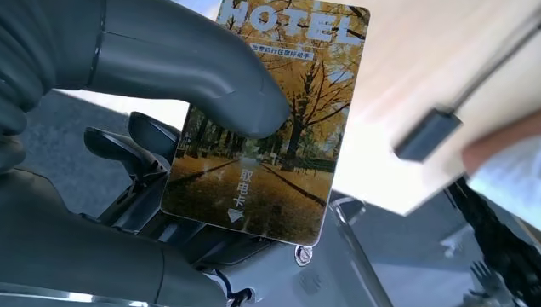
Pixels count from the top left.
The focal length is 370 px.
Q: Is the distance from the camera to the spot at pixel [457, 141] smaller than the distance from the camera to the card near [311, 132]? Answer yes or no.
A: no
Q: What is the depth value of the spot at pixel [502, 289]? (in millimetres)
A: 1634 millimetres
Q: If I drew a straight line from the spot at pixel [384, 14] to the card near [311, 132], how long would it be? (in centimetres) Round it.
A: 22 centimetres
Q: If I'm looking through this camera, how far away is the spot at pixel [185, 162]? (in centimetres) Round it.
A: 13 centimetres
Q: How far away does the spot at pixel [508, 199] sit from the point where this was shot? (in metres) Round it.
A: 0.47 metres
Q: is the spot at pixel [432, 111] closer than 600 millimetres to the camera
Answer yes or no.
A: yes
